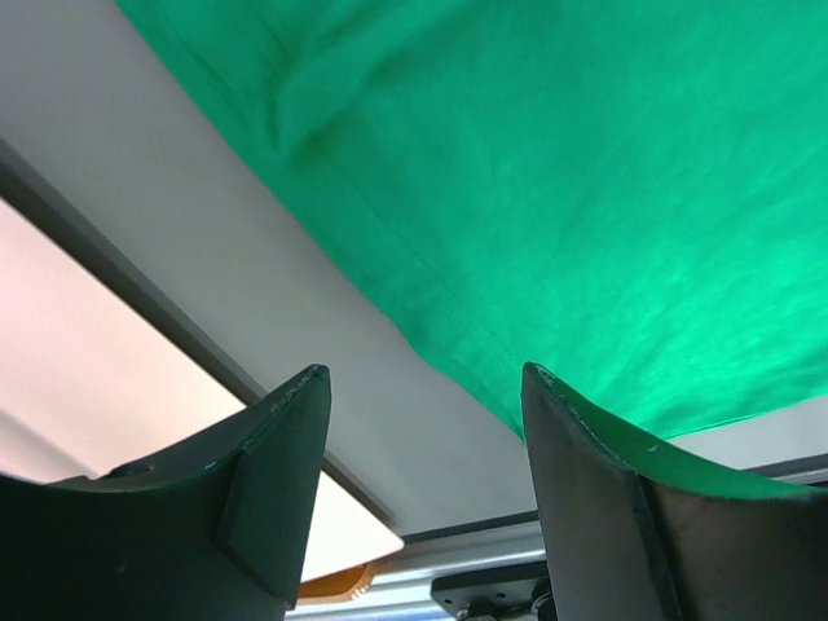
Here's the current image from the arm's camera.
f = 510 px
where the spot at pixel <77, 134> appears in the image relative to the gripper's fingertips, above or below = above
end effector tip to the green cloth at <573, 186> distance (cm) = 8
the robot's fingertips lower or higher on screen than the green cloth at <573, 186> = lower
